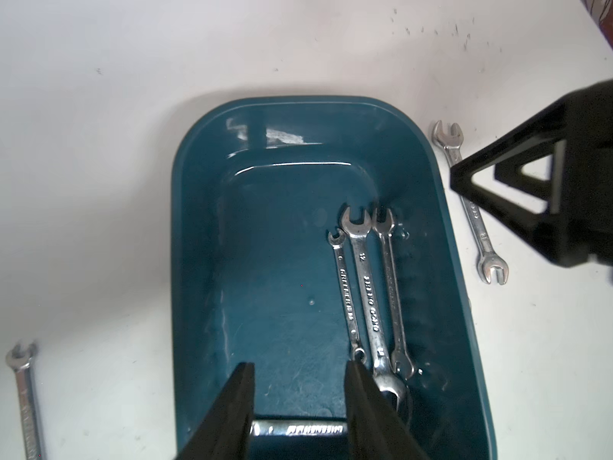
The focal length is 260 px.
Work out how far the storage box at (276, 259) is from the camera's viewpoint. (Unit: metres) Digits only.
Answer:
0.204
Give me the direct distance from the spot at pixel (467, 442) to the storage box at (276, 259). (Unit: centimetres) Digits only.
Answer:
15.9
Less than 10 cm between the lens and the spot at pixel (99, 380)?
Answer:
no
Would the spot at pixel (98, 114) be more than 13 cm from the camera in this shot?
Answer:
yes
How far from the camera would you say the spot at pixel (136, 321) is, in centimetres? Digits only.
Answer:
18.3
